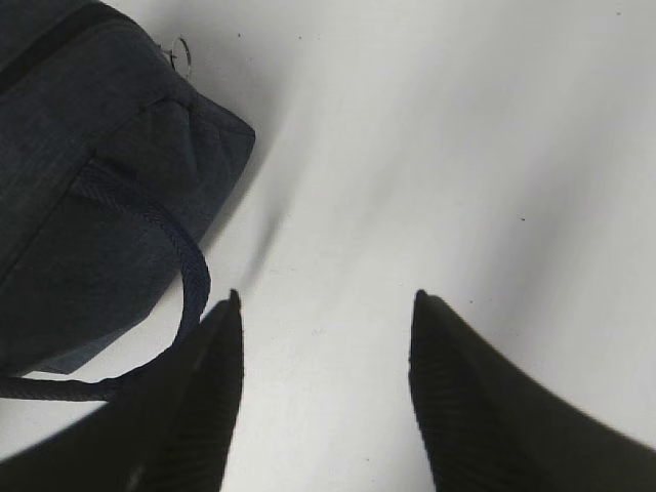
**Depth of pixel (447, 17) from the viewer, in millimeters? Reply in plain English.**
The depth is 397 millimeters.

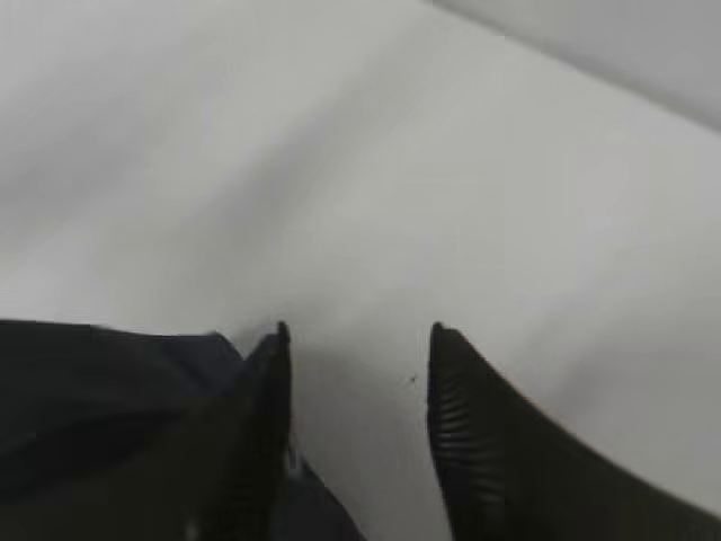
**Depth of pixel (160, 183) from the viewer, in millimeters? Reply in plain English.**
The depth is 377 millimeters.

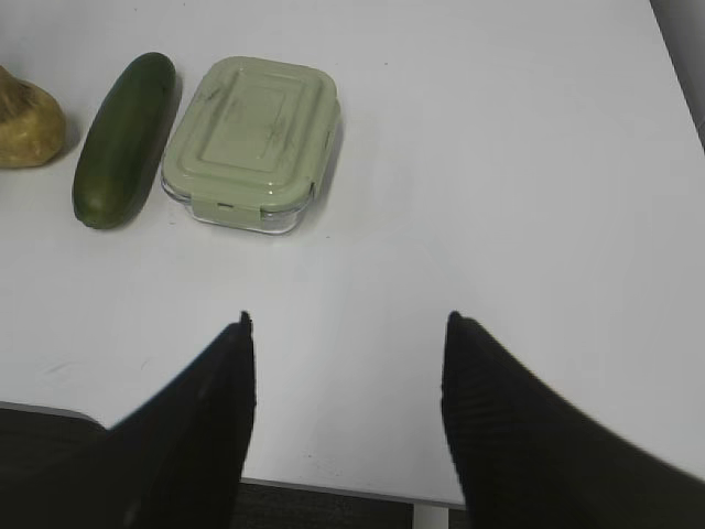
**Depth of the lunch box located at (252, 143) from the viewer, in millimeters? Reply in plain English.**
The depth is 376 millimeters.

